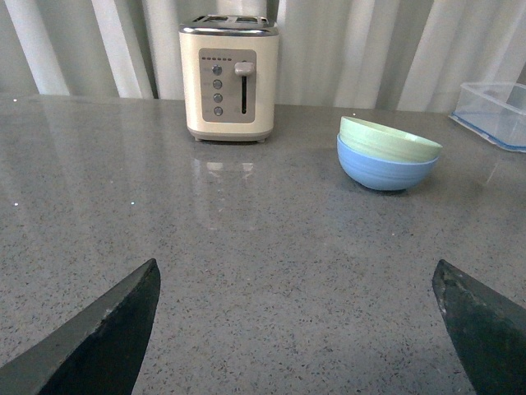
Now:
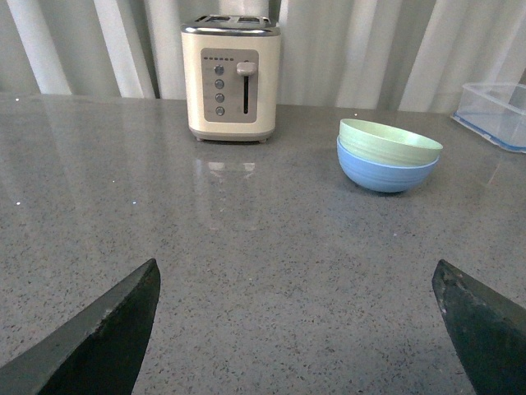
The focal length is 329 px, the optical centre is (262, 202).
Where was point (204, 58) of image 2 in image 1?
[202, 58]
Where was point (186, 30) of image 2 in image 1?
[184, 30]
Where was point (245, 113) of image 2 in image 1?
[243, 113]
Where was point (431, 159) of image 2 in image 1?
[431, 156]
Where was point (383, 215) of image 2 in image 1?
[381, 214]
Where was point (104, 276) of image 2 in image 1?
[102, 276]
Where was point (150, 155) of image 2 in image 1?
[149, 155]
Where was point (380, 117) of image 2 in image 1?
[379, 116]
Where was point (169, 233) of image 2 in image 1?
[167, 233]
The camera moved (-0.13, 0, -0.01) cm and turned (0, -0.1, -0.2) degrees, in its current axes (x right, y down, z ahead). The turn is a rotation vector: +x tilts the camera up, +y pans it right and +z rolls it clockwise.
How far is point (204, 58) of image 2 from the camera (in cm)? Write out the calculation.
In image 1: (202, 58)
Lens distortion: small
Without the rotation = (202, 58) rotated by (0, 0.1, 0.2) degrees = (203, 58)
Shift in x = 203 - 204 = -1 px, too small to triangulate
Estimated depth ~ 48.5 cm
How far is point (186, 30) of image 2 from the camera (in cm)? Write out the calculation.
In image 1: (184, 30)
Lens distortion: small
Without the rotation = (184, 30) rotated by (0, 0.1, 0.2) degrees = (185, 30)
Shift in x = 185 - 186 = -1 px, too small to triangulate
Estimated depth ~ 47.5 cm
